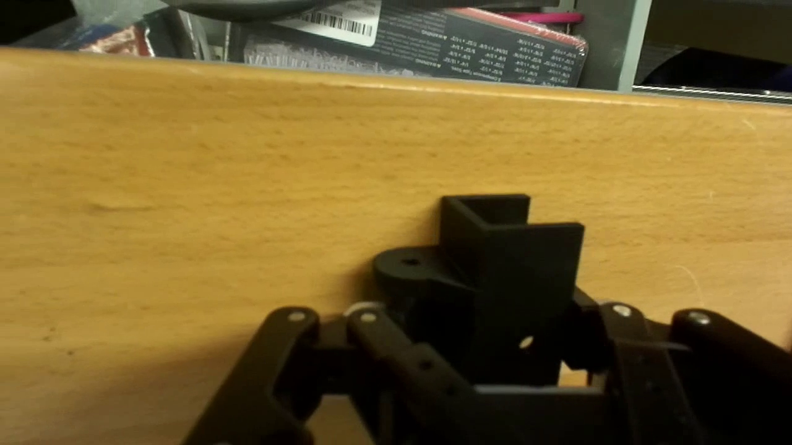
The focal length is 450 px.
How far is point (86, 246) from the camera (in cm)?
12.9
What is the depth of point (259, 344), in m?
0.108
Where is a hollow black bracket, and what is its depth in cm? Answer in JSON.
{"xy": [499, 254], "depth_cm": 12.9}
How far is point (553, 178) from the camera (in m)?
0.163
